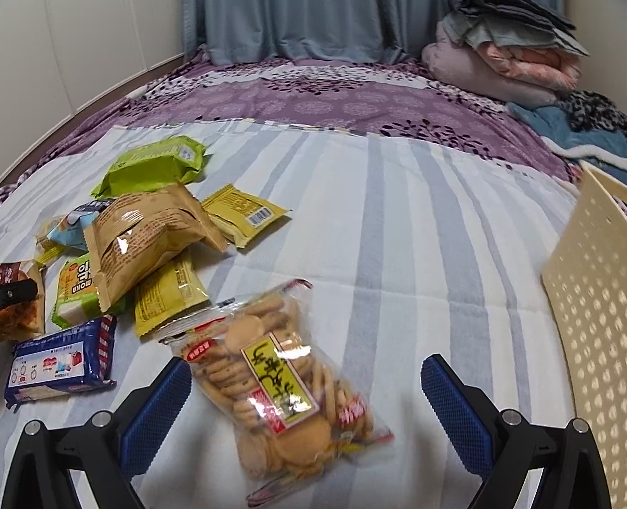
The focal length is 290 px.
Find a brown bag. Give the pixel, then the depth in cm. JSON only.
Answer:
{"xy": [145, 245], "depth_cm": 15.6}

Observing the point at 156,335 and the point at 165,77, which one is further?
the point at 165,77

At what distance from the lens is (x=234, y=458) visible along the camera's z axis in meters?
0.108

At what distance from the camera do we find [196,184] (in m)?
0.282

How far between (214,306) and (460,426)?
0.499 feet

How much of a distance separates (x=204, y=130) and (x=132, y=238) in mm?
493

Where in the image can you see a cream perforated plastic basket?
[622,342]

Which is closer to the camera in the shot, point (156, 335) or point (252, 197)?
point (156, 335)

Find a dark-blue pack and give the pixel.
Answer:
(61, 365)

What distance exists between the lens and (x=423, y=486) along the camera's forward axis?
95mm

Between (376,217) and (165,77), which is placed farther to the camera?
(165,77)

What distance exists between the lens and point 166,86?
0.927 meters

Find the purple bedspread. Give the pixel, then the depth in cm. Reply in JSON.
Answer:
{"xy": [307, 96], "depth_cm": 70.1}

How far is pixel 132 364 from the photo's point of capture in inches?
5.54

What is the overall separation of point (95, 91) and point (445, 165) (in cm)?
112.5

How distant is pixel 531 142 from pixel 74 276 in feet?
3.308

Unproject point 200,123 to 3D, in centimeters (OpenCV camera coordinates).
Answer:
(-26.4, -31.5, 58.8)

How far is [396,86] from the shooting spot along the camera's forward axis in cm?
81.6

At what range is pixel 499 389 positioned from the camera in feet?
0.416

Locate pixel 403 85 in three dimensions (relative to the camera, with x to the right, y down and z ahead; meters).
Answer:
(0.309, -0.587, 0.825)

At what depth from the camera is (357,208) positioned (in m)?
0.245
